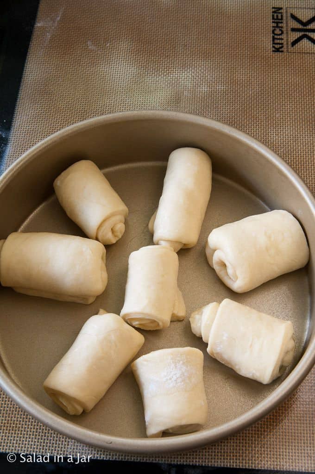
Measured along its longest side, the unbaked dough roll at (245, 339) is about seven centimetres.
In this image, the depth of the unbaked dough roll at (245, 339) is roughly forty-eight centimetres.
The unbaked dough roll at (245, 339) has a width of four centimetres.
